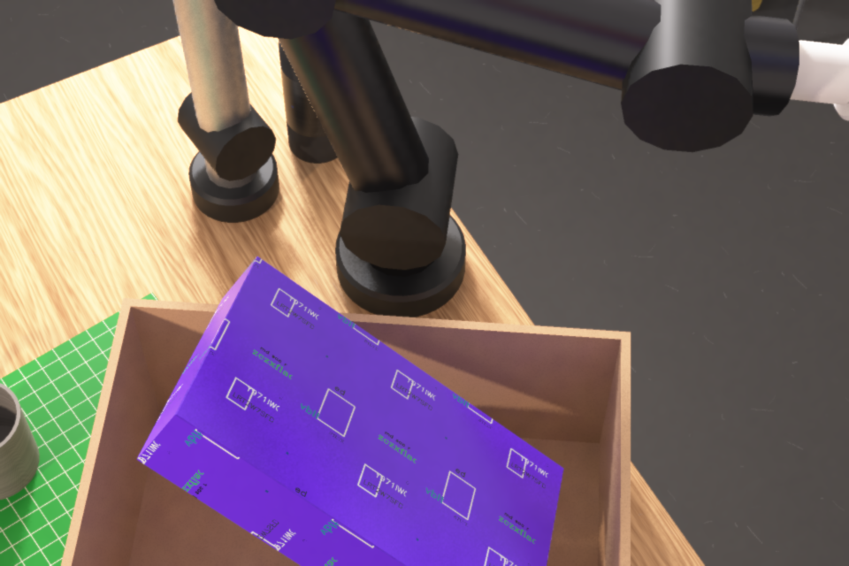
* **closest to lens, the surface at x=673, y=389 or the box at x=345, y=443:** the box at x=345, y=443
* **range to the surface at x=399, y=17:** 1.08 m
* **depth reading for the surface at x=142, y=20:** 2.74 m
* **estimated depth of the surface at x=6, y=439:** 1.22 m
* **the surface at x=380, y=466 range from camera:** 1.04 m
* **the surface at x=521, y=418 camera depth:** 1.28 m
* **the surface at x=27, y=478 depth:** 1.28 m
